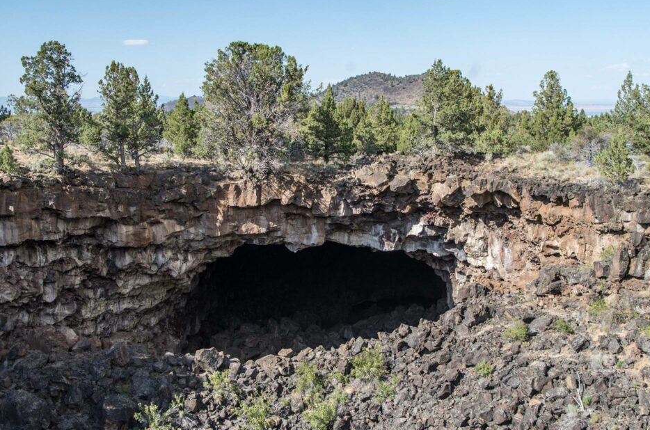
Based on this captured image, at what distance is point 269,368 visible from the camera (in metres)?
25.4

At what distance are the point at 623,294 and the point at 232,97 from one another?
22.2 metres

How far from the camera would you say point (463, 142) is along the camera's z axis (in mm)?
32766

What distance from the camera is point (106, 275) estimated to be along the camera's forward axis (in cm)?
2867

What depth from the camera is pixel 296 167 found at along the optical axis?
1258 inches

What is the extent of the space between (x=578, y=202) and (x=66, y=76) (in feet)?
84.2

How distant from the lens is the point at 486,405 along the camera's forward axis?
20.9 meters

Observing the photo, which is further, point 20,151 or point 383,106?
point 383,106

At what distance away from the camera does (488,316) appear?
27.4 meters

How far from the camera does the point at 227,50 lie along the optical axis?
96.0ft

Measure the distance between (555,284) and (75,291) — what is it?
24703 millimetres

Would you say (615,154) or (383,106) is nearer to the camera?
(615,154)

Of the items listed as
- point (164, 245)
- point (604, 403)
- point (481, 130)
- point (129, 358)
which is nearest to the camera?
point (604, 403)

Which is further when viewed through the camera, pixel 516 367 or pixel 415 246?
pixel 415 246

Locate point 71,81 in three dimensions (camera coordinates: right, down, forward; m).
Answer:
(-12.50, -6.61, 26.47)

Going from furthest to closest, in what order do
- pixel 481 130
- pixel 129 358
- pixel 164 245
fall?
pixel 481 130
pixel 164 245
pixel 129 358

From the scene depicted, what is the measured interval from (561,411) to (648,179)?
12097 millimetres

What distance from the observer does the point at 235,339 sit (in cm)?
3254

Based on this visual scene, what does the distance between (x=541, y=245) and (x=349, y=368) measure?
1188 cm

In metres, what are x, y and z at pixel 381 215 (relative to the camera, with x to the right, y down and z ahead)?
(3.32, 0.02, 30.98)

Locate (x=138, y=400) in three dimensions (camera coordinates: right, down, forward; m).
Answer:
(-7.75, 7.73, 22.16)

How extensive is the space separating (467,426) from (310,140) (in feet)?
63.3

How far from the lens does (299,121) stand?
31.3 metres
